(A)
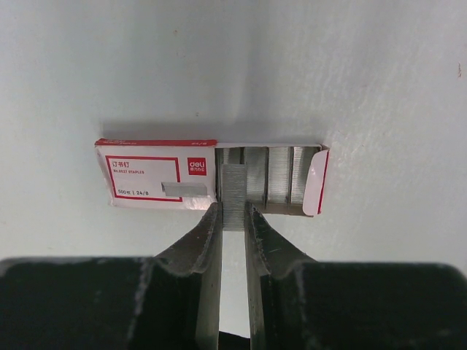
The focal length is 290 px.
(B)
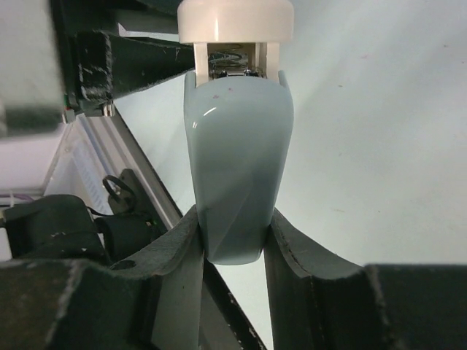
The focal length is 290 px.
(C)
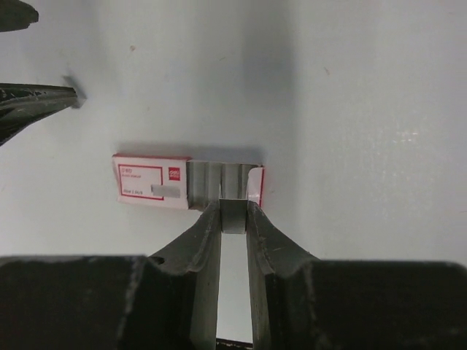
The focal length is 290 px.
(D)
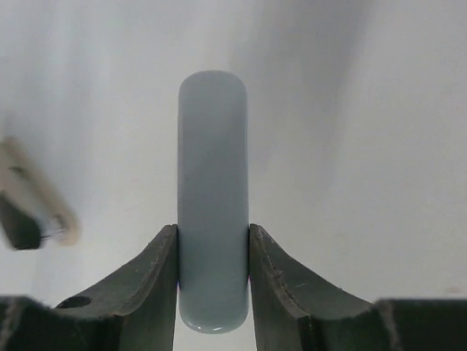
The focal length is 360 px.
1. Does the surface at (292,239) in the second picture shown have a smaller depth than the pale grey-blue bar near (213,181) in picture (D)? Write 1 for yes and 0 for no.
1
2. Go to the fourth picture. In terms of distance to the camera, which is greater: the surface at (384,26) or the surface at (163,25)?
The surface at (163,25).
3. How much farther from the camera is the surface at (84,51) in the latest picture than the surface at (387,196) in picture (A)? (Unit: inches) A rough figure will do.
8 inches.
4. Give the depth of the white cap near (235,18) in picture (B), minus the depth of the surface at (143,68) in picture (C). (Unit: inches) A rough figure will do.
-6 inches.
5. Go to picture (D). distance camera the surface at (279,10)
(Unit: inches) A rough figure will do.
About 10 inches.
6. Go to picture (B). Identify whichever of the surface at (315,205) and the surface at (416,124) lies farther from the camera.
The surface at (315,205).
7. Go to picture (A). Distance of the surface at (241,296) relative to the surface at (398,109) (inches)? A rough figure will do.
About 6 inches.
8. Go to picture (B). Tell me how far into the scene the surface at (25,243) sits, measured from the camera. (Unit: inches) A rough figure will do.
About 10 inches.
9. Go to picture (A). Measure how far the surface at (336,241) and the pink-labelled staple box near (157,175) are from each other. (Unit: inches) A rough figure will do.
About 4 inches.
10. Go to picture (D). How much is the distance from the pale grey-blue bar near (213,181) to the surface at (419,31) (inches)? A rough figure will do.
About 6 inches.
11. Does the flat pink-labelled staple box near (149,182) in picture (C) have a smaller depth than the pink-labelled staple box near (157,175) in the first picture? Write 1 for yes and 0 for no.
0
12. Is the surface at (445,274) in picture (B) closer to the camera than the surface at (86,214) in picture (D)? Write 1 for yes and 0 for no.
1
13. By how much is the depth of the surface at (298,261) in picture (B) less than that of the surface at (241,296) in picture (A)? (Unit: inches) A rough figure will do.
5 inches.
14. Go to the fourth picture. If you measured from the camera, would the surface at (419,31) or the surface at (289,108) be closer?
The surface at (419,31).
